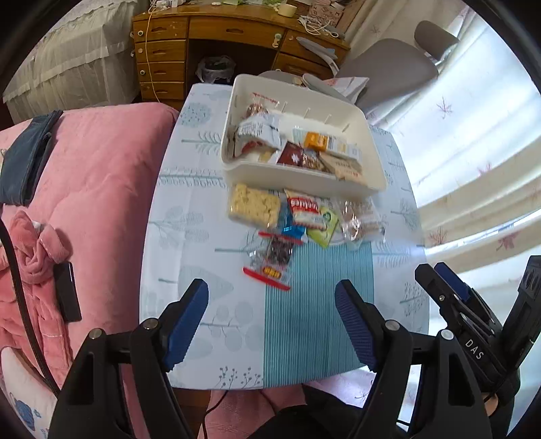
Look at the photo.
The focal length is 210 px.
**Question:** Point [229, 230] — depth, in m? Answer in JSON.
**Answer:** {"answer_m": 0.335}

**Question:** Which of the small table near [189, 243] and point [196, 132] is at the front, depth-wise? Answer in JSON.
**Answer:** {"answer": "small table near [189, 243]"}

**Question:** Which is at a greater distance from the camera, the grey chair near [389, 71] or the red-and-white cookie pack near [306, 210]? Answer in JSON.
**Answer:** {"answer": "grey chair"}

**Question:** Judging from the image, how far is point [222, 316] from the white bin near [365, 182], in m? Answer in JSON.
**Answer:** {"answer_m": 0.310}

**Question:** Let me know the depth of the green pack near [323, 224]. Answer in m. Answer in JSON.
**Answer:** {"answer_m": 0.344}

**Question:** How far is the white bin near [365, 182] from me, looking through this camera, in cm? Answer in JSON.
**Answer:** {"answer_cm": 31.0}

